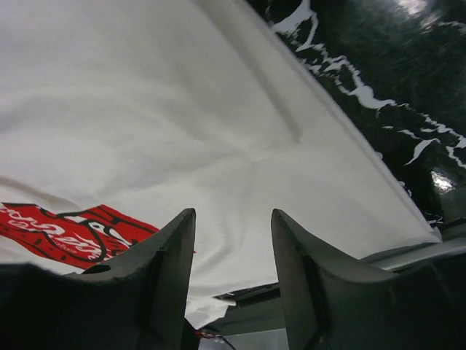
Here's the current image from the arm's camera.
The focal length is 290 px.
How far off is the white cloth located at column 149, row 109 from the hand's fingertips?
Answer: 8.2 cm.
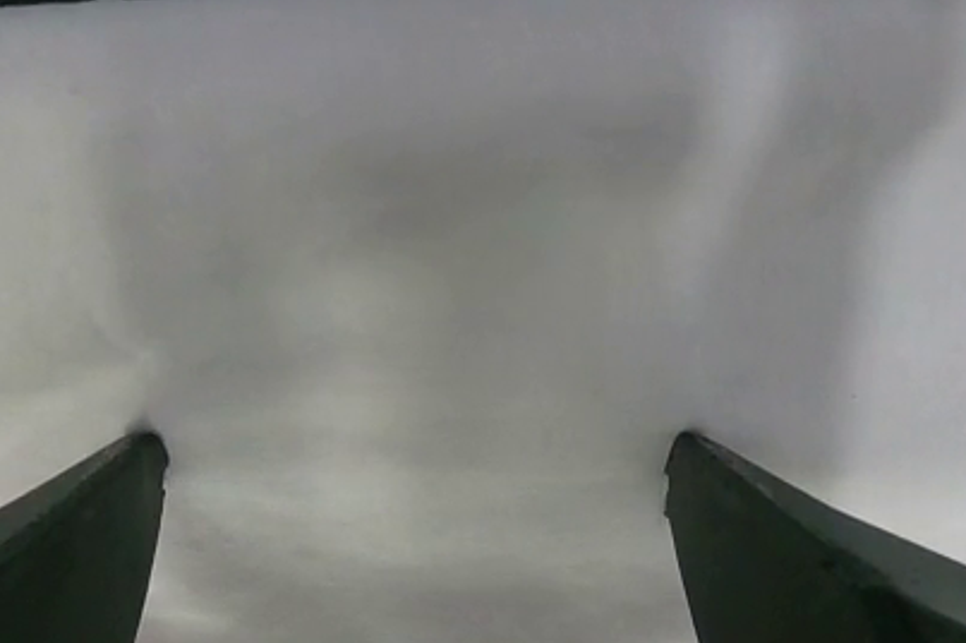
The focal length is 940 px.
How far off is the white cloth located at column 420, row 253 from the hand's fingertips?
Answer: 3.5 cm.
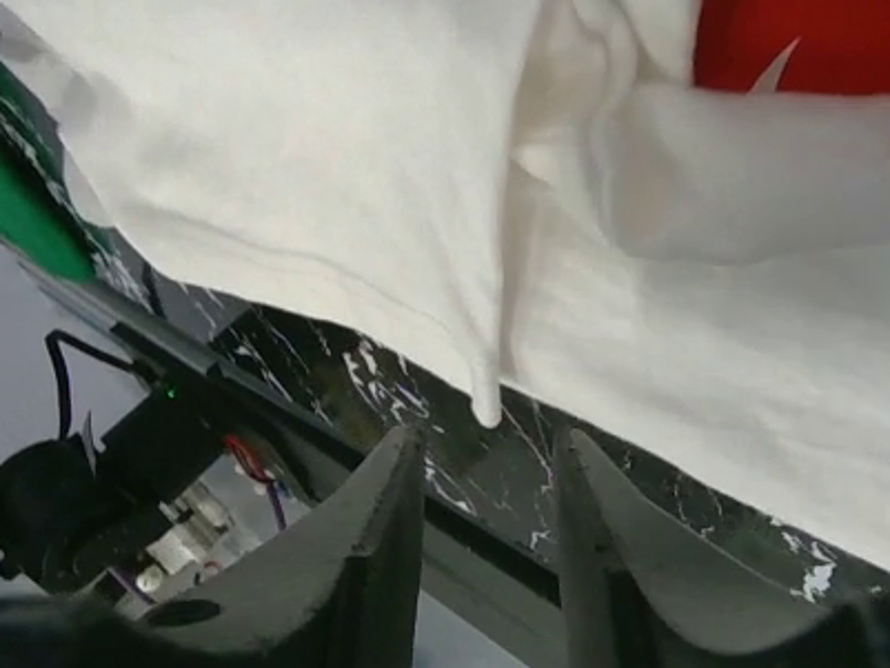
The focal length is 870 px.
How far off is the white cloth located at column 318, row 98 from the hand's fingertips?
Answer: 7.5 cm.
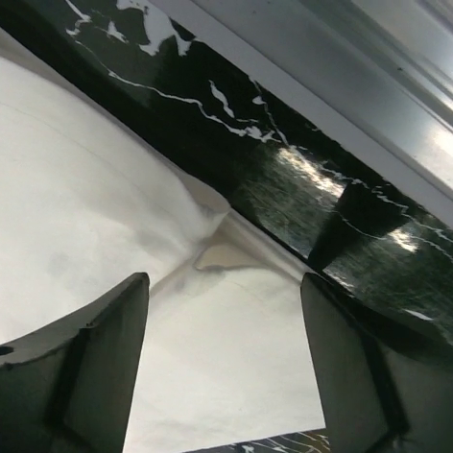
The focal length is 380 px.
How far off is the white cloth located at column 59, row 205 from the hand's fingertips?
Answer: 8.2 cm.
